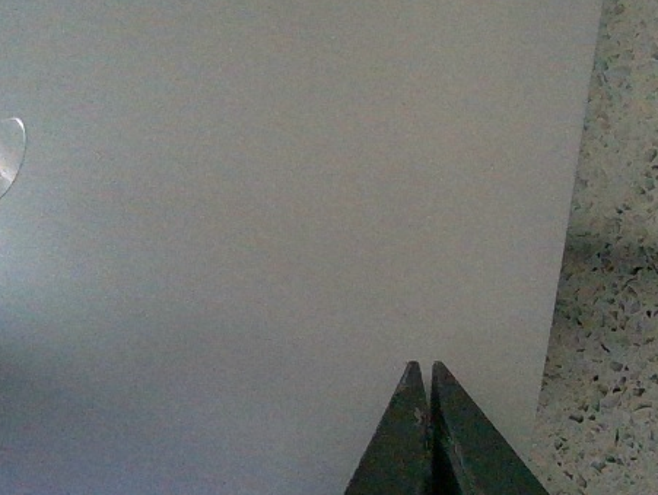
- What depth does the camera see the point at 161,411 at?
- 10.8 centimeters.
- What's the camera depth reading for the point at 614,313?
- 14.1 centimeters.
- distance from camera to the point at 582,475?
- 13.8 centimeters.
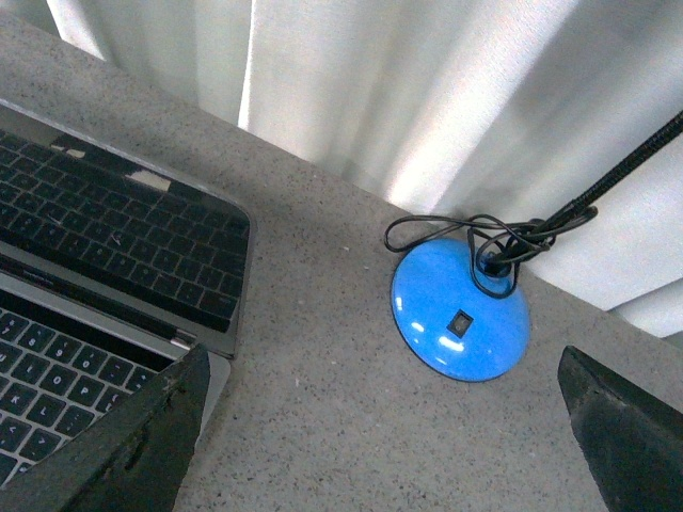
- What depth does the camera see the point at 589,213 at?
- 31.9 centimeters.
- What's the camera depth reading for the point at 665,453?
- 7.1 centimeters.
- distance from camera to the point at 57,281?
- 30.7 centimeters.
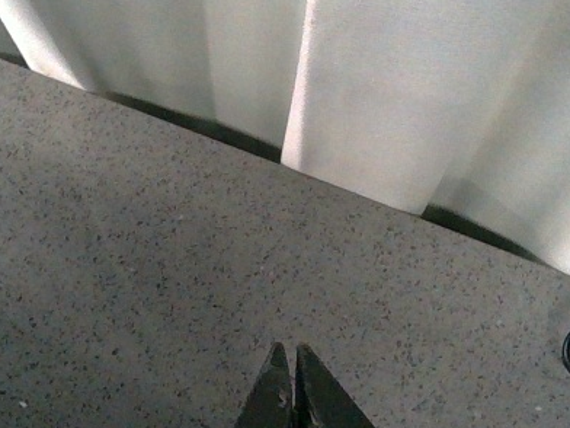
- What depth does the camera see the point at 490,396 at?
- 30.9 centimeters.
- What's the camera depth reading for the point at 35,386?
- 29.4 centimeters.
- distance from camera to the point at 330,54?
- 26.1 centimeters.
